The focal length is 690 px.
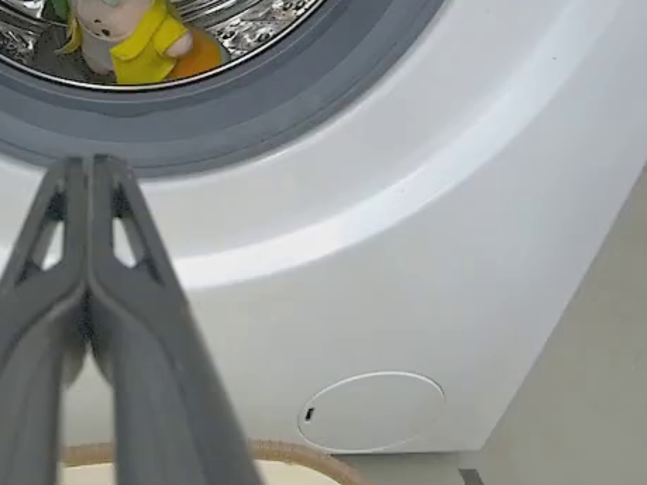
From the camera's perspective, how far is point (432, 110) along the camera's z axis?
1.424 ft

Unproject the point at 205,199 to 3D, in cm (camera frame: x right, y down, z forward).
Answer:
(-7.4, -2.5, 43.9)

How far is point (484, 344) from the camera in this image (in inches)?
22.45

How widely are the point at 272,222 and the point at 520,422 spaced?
1.303 feet

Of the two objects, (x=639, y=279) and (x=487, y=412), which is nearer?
(x=487, y=412)

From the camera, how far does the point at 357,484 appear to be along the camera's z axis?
484mm

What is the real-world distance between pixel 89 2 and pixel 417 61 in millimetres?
268

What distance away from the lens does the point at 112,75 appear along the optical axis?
528 millimetres

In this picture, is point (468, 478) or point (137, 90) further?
point (468, 478)

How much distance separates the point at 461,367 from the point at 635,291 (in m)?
0.412

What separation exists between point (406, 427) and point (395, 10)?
14.63 inches

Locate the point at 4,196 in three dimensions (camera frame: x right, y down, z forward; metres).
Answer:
(-0.195, -0.024, 0.400)

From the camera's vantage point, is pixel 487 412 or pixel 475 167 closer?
pixel 475 167

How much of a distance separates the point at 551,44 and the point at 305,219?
17.2 centimetres

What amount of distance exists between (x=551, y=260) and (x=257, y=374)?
0.703 ft

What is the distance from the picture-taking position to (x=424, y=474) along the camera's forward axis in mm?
687

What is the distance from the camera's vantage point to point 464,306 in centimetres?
53.4

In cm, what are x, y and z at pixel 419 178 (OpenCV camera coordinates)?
(5.5, -4.0, 45.6)

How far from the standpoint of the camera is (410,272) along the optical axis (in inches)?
19.55

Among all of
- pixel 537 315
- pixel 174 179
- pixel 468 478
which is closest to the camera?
pixel 174 179

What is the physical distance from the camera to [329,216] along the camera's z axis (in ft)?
1.533

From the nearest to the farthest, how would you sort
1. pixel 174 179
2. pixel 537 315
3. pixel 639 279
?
pixel 174 179, pixel 537 315, pixel 639 279

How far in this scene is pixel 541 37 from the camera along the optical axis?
41.5 cm
